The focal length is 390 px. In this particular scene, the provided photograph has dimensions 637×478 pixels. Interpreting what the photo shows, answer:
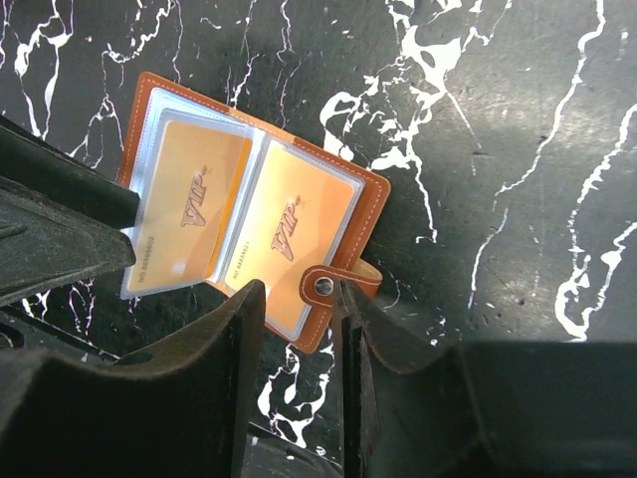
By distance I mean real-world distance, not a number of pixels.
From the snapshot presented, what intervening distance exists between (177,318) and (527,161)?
0.738 ft

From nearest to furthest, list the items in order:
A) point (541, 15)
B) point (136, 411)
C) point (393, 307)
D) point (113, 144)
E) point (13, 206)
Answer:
1. point (136, 411)
2. point (13, 206)
3. point (541, 15)
4. point (393, 307)
5. point (113, 144)

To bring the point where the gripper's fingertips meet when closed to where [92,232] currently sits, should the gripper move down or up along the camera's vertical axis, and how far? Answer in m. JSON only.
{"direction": "up", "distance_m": 0.020}

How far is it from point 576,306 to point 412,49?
0.15m

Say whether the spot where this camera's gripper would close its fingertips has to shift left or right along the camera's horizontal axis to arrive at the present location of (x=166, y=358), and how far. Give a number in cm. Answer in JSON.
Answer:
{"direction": "left", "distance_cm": 2.0}

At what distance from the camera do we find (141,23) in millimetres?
223

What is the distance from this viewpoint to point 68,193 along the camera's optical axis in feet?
0.54

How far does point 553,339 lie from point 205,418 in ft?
0.62

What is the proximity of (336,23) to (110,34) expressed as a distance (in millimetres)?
139

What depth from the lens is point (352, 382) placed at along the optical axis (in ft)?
0.33

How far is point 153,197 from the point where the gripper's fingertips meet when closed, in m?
0.08

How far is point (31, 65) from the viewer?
25.2cm

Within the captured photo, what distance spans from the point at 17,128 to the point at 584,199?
24.6 centimetres

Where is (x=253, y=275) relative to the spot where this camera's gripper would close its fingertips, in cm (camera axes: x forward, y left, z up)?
(7.2, 2.9, -0.2)

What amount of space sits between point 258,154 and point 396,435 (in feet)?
0.57

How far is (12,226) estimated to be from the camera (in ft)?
0.41

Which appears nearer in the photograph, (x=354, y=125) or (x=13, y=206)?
(x=13, y=206)

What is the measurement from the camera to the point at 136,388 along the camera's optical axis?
4.3 centimetres

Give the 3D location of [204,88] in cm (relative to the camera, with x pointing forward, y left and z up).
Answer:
(22.1, 6.5, 8.7)

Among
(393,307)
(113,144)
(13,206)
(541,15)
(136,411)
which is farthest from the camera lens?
(113,144)

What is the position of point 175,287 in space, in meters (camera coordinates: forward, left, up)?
(0.214, 0.079, -0.024)

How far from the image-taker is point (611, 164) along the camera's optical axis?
0.565 ft

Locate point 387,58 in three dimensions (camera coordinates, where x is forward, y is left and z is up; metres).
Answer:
(0.190, -0.033, 0.090)

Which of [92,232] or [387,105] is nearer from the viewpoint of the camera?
[92,232]

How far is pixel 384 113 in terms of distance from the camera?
0.642 feet

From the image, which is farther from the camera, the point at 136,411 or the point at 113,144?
the point at 113,144

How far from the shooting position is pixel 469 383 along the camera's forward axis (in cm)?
3.9
